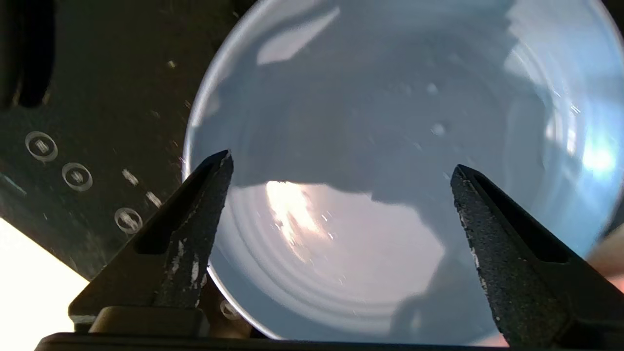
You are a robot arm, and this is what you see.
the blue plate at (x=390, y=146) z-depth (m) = 0.160
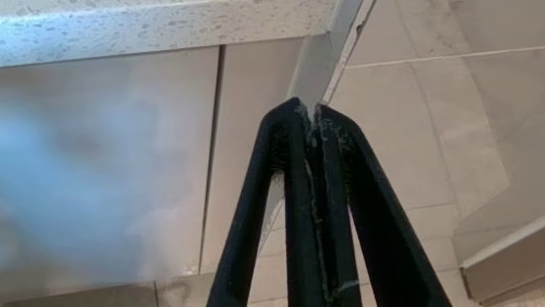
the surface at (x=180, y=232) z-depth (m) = 0.776
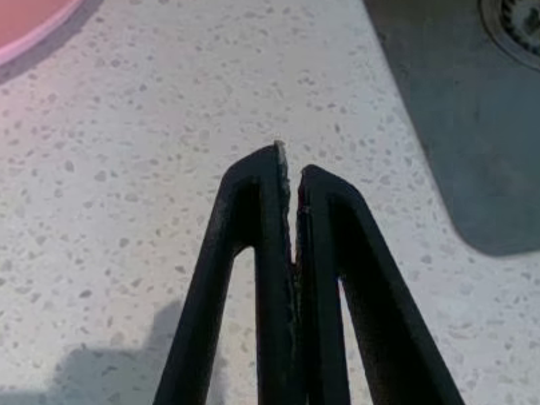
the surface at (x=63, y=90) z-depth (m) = 0.318
